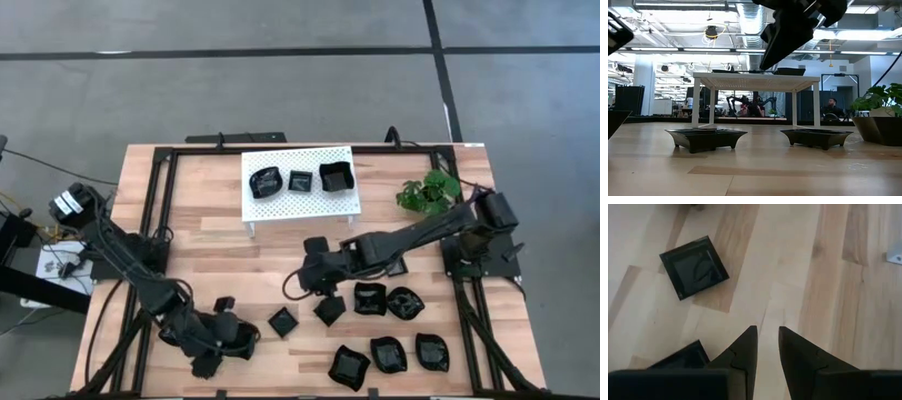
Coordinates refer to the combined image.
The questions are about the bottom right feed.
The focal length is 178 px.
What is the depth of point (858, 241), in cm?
25.7
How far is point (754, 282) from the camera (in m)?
0.228
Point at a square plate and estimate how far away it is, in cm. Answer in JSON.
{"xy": [694, 267], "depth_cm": 21.4}
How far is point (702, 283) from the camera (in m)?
0.214
